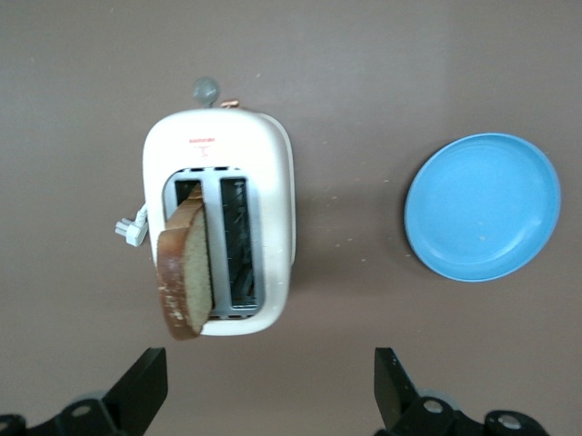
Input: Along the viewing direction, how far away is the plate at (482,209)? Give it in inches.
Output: Roughly 18.6 in.
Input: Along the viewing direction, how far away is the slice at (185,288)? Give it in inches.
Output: Roughly 10.3 in.
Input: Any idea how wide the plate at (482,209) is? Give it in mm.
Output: Roughly 199 mm.
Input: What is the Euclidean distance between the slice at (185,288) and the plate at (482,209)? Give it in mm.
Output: Roughly 400 mm.
